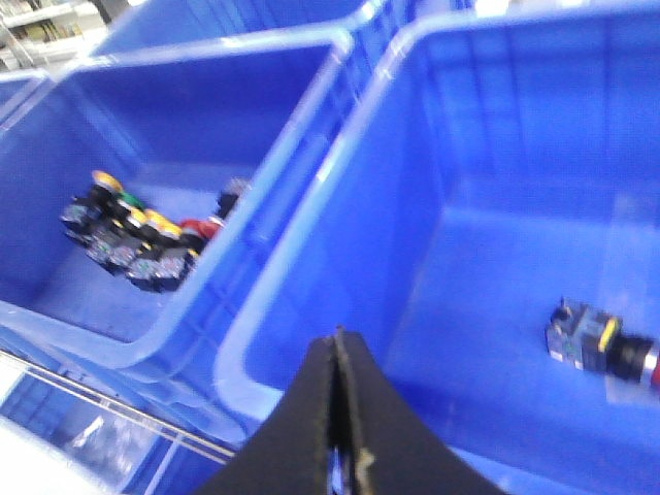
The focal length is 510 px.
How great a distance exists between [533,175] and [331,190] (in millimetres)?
232

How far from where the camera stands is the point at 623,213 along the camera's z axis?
41.3 cm

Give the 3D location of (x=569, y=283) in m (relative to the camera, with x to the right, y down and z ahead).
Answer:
(0.188, 0.037, 0.396)

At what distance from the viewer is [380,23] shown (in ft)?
1.52

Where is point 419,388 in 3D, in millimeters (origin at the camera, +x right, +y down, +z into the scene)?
(70, 115, 384)

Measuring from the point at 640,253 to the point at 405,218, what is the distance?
17.7 centimetres

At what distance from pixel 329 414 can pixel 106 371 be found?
32.0 centimetres

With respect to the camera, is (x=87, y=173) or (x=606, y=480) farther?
(x=87, y=173)

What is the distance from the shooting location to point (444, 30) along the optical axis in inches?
15.27

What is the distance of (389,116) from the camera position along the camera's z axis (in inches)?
14.67

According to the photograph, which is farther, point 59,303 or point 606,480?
point 59,303

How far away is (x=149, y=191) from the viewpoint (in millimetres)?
685

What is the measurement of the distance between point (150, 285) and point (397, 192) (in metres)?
0.30

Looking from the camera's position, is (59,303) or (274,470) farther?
(59,303)

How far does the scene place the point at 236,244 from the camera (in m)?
0.33

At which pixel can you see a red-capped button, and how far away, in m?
[602,349], 0.323 m

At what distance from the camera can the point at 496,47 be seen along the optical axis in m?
0.38

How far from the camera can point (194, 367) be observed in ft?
1.04
